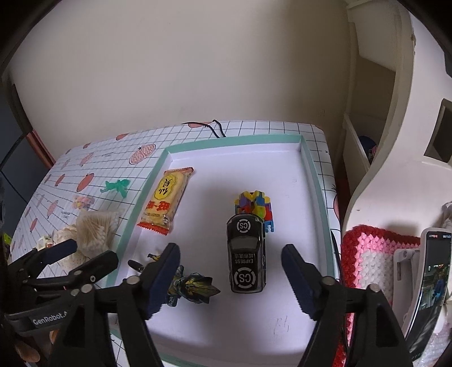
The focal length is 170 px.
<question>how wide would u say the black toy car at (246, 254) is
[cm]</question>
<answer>It measures about 3.2 centimeters.</answer>
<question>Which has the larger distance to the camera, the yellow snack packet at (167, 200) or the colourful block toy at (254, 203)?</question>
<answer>I'd go with the yellow snack packet.</answer>
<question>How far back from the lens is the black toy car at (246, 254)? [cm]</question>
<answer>Around 13.2 centimeters.</answer>
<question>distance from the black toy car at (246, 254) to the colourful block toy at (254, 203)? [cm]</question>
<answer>Estimated: 5.6 centimeters.</answer>
